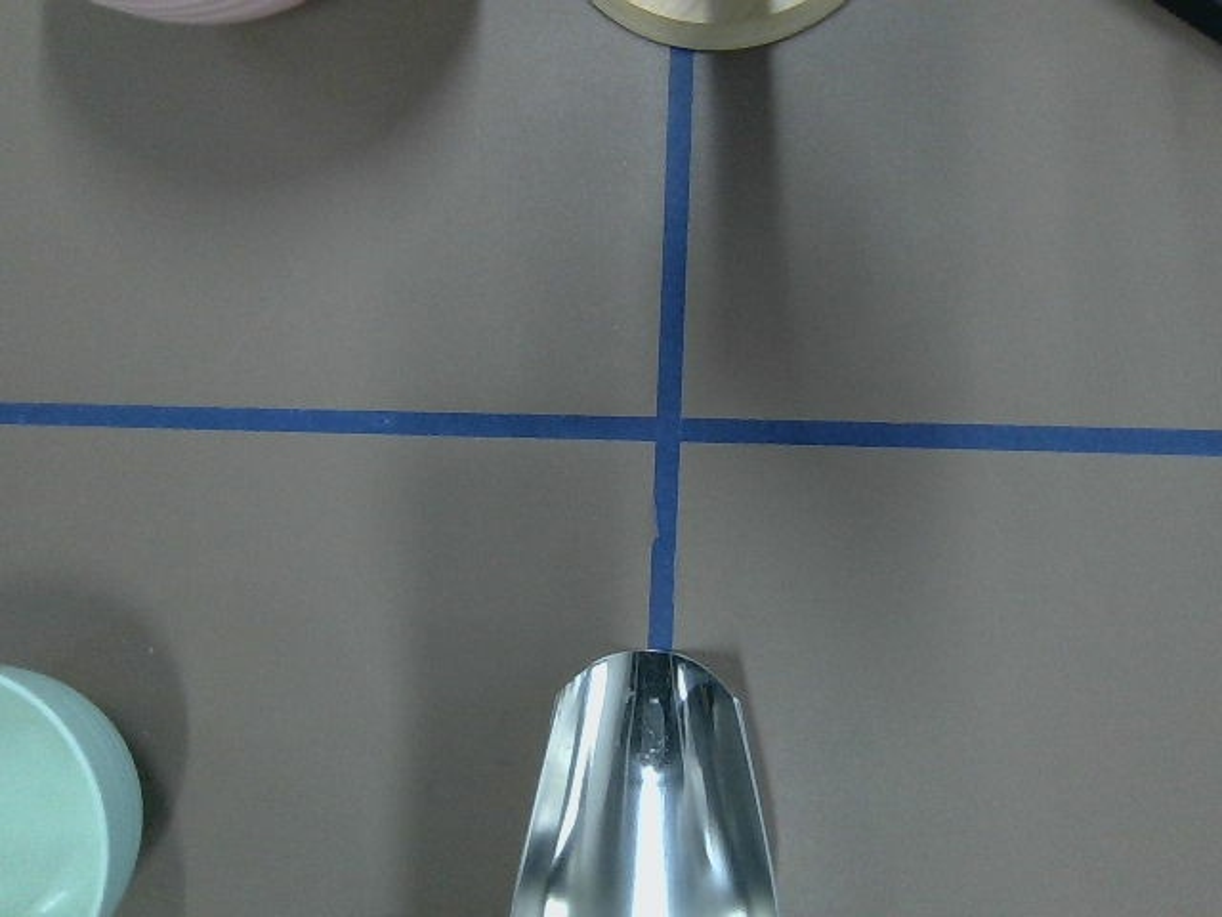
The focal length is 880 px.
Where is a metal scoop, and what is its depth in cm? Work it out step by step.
Pixel: (646, 822)
Edges: (539, 784), (755, 784)
Span in pixels = 755 - 539 = 216 px
Real span ≈ 8.3 cm
Depth = focal length × real span / span in pixels = 880 × 8.3 / 216 = 33.8 cm
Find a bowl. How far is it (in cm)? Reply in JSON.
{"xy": [69, 788], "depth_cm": 37.8}
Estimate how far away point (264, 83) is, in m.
0.39
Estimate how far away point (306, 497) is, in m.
0.38
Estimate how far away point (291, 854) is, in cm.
37.3
